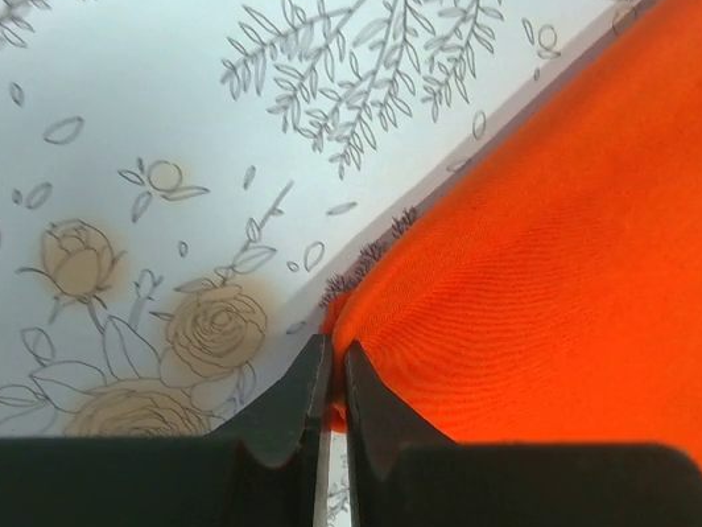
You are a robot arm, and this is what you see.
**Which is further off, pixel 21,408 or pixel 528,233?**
Pixel 528,233

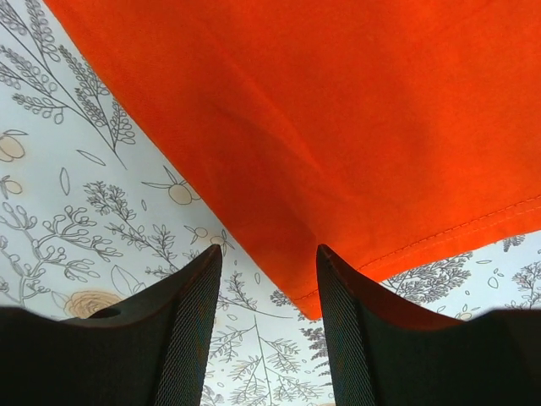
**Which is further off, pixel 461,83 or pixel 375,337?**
Pixel 461,83

